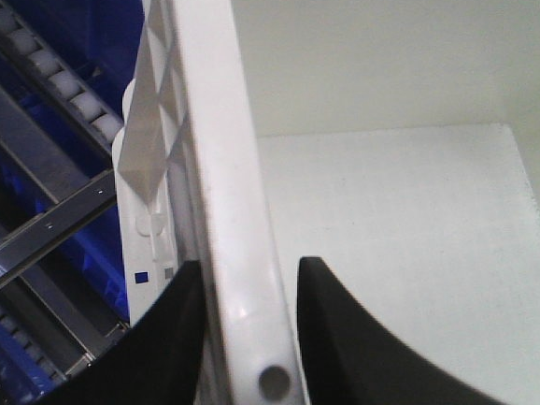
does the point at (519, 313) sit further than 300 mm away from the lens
yes
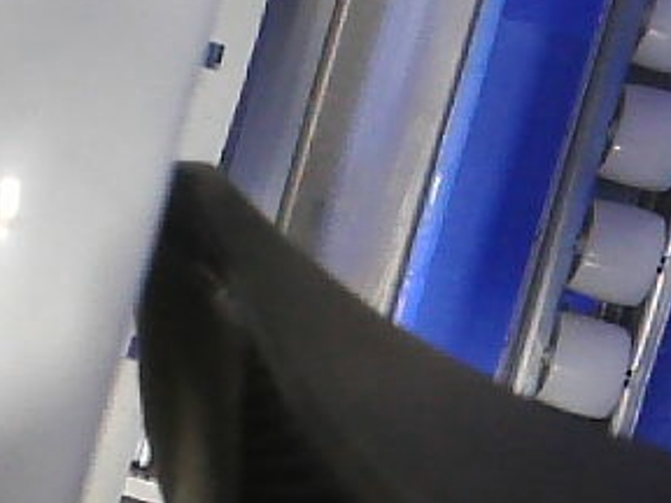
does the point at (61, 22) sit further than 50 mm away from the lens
yes
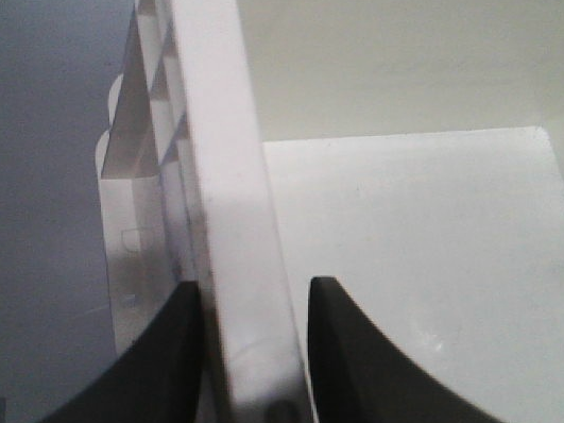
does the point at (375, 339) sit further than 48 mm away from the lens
yes
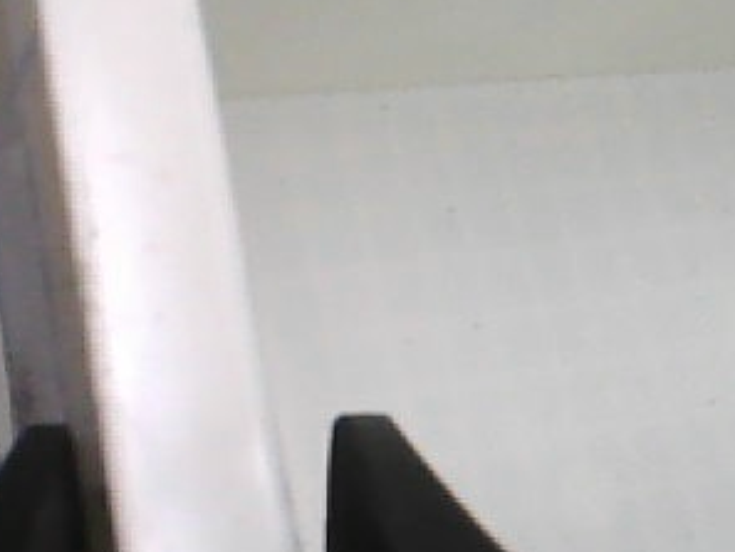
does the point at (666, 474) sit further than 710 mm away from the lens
no
